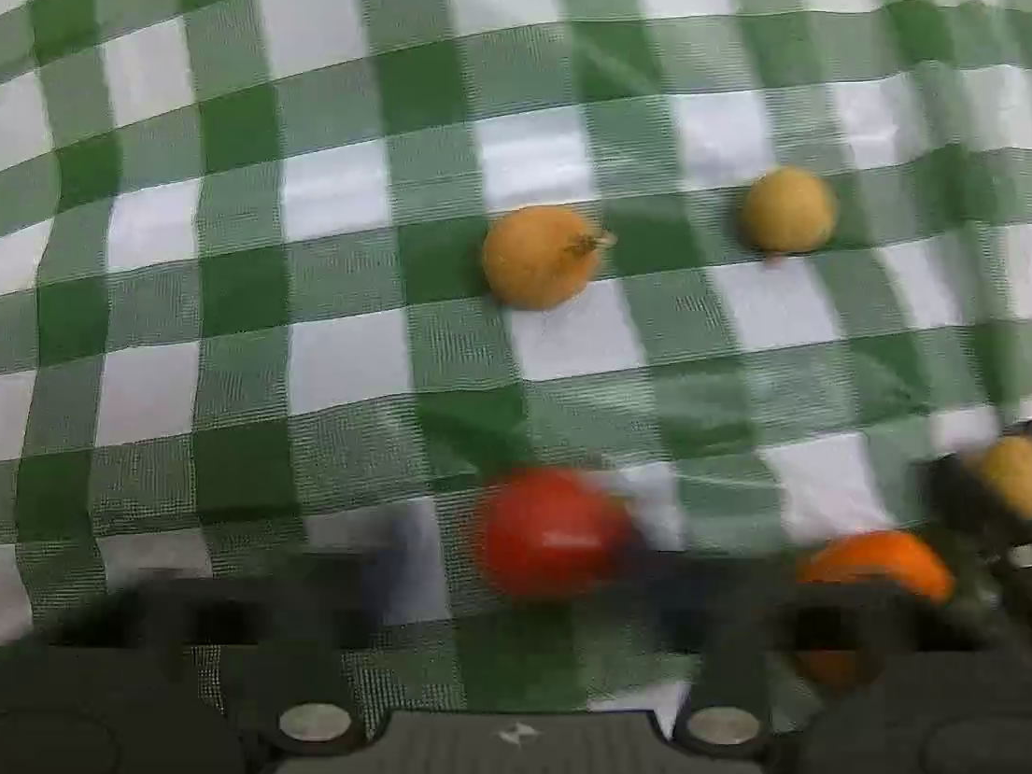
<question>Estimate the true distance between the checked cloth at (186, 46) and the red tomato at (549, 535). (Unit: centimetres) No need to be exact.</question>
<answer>19</answer>
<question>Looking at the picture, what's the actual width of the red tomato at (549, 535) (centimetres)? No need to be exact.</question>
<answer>3</answer>
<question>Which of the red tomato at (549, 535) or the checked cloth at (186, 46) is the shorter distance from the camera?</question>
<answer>red tomato</answer>
